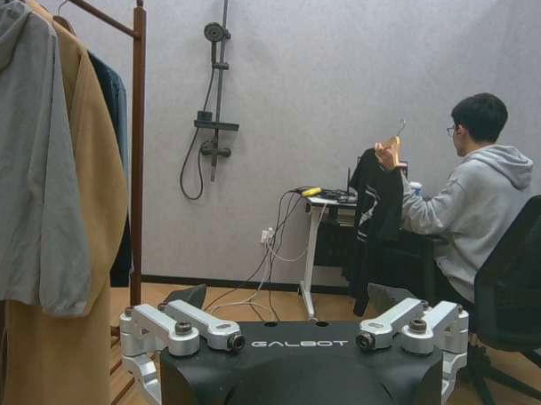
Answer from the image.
<question>Estimate the camera's range to the point at <7, 107>.</question>
<answer>0.72 m</answer>
<question>If you measured from the camera, would the garment at <373, 206> or the point at <310, 34> be closer?</question>
<answer>the garment at <373, 206></answer>
<question>Next, the distance between the garment at <373, 206> and the point at <222, 297>.</question>
<answer>1.25 m</answer>
<question>Tell me if the point at <336, 7> is nearer to the camera than 1 m.</question>
<answer>no</answer>
<question>What's the range from the camera to the point at <90, 329>?</question>
<answer>0.82 m</answer>
<question>Are the camera and the point at <222, 297> separated by more than 5.4 m?</question>
<answer>no</answer>
<question>Which has more distance from the camera: the point at <276, 27> or the point at <14, 138>?</question>
<answer>the point at <276, 27></answer>
